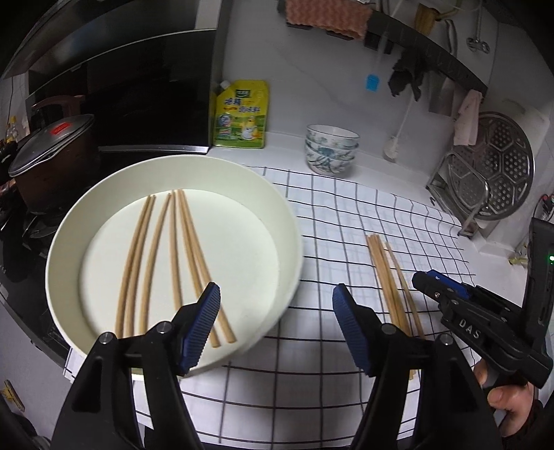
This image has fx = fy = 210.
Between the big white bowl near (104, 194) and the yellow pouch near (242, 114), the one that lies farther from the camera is the yellow pouch.
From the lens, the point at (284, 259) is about 23 centimeters away.
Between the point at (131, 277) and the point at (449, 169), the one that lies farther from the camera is the point at (449, 169).
